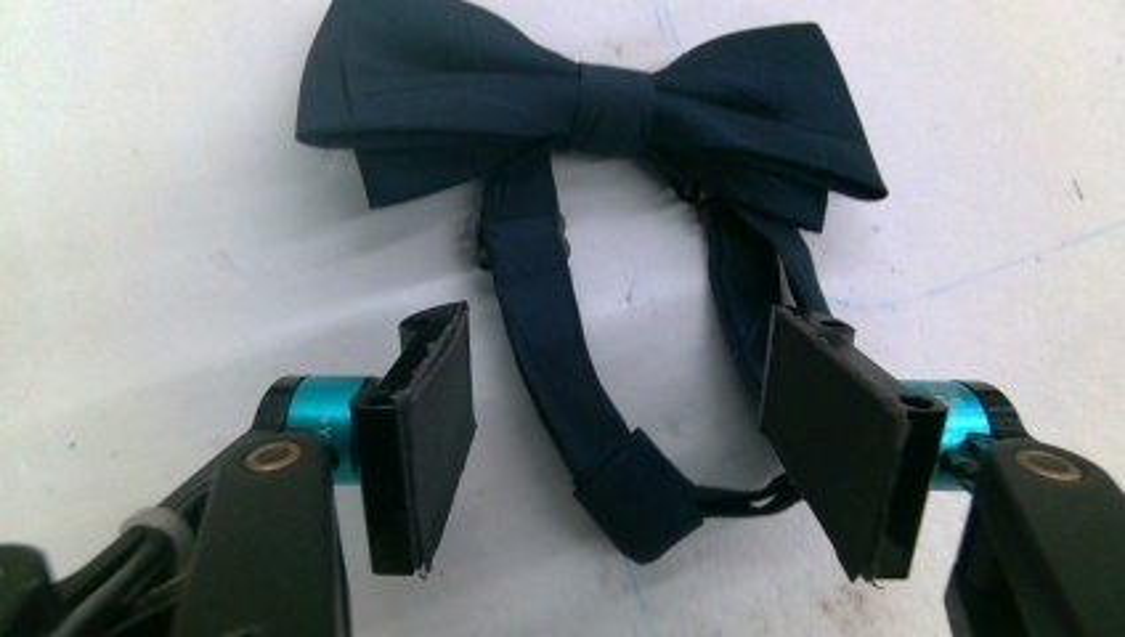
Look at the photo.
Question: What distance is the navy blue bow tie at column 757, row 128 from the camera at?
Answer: 120 mm.

